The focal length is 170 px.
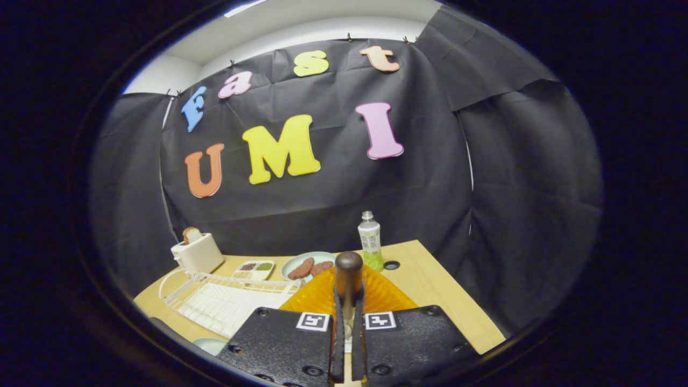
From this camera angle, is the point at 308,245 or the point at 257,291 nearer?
the point at 257,291

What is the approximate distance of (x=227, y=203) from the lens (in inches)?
28.47

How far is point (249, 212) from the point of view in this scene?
741 mm

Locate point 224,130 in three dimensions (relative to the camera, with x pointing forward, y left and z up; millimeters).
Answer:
(666, 654, 408)

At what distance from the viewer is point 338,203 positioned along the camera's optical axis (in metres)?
0.766

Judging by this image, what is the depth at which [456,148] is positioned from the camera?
2.287 ft

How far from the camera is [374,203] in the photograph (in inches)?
30.57

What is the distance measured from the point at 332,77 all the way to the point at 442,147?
68.9 cm

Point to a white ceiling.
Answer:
(308,8)

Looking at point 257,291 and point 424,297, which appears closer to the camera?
point 424,297

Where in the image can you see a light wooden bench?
(430, 290)

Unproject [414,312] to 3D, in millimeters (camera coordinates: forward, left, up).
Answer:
(63, -33, -66)

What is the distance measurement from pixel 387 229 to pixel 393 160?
1.208 ft

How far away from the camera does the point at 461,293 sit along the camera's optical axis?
0.284m

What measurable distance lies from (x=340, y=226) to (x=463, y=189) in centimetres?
64.5

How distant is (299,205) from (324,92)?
647 millimetres

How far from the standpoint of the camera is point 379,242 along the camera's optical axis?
0.481 m

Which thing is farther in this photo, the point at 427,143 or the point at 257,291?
the point at 427,143

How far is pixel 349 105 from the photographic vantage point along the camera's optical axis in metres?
0.709
